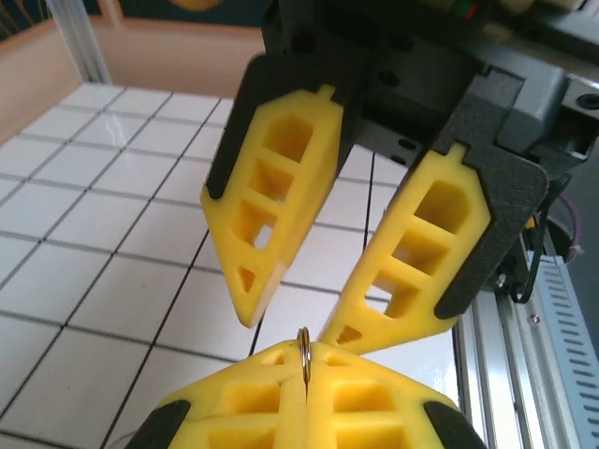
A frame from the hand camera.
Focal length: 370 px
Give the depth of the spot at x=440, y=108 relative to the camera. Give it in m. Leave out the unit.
0.104
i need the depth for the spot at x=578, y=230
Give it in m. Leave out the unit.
0.466
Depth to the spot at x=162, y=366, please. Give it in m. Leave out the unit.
0.357
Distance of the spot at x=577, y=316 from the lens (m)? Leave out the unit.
0.398
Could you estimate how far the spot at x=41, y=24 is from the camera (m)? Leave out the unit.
0.677
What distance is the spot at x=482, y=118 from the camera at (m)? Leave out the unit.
0.082
